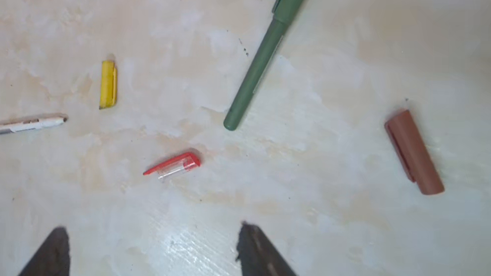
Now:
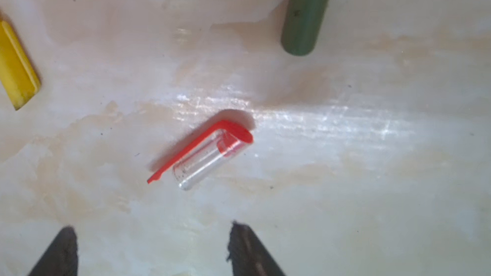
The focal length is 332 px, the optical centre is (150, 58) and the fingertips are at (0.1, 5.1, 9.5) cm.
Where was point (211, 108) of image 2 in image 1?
[187, 145]
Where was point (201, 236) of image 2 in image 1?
[156, 222]
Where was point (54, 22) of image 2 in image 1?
[136, 78]
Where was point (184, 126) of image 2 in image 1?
[171, 150]
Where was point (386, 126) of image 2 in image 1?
[258, 182]
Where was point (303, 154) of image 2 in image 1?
[219, 185]
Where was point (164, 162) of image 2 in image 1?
[154, 167]
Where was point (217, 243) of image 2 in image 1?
[164, 230]
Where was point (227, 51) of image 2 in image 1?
[203, 120]
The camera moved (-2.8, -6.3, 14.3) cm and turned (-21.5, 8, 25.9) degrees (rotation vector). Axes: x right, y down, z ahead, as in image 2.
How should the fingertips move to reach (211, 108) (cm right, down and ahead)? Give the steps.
Match in image 1: (187, 145)
Lens distortion: small
With the camera's turn undone = (187, 145) rotated by (21.5, -8, -25.9) degrees = (147, 8)
Shift in y = 8 - 108 = -100 px
Pixels from centre = 8 - 58 = -50 px
Depth = (focal length * move down - pixels from centre * move ahead) / shift = (332 * (-6.3) - (-50) * 14.3) / (-100) = (-2091.6 - (-715)) / (-100) = -1376.6 / (-100) = 13.8 cm
Right of the camera: about 2.6 cm
Down from the camera: about 1.9 cm
Offset = (right, down, depth) - fingertips = (2.6, 1.9, 13.8) - (0.1, 5.1, 9.5) = (2.5, -3.2, 4.3) cm
If I closed now, would that point be between the fingertips? no
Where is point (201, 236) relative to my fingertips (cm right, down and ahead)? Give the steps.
Match in image 1: (156, 222)
Lens distortion: small
With the camera's turn undone = (156, 222) rotated by (21.5, -8, -25.9) degrees = (150, 82)
Shift in y = 82 - 236 = -154 px
Pixels from centre = 82 - 58 = 24 px
Depth = (focal length * move down - pixels from centre * move ahead) / shift = (332 * (-6.3) - 24 * 14.3) / (-154) = (-2091.6 - 343.2) / (-154) = -2434.8 / (-154) = 15.8 cm
Right of the camera: about 2.5 cm
Down from the camera: about 7.9 cm
Offset = (right, down, depth) - fingertips = (2.5, 7.9, 15.8) - (0.1, 5.1, 9.5) = (2.4, 2.8, 6.3) cm
If I closed now, would that point be between the fingertips? no
